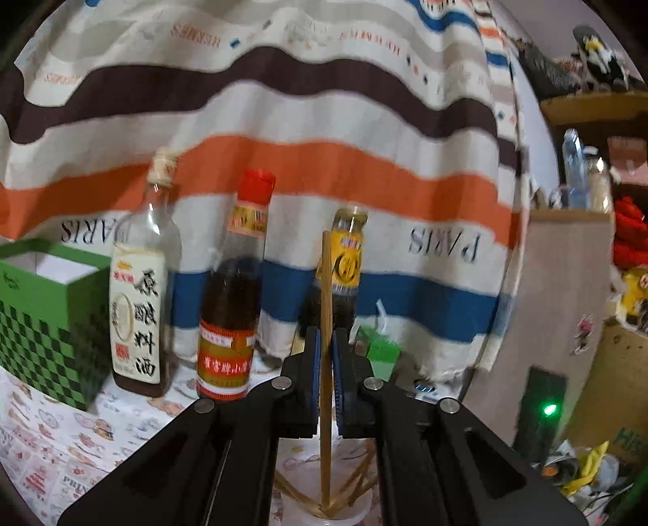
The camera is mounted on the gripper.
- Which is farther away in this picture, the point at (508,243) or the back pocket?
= Not visible
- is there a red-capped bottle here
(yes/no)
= Yes
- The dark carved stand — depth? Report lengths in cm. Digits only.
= No dark carved stand in view
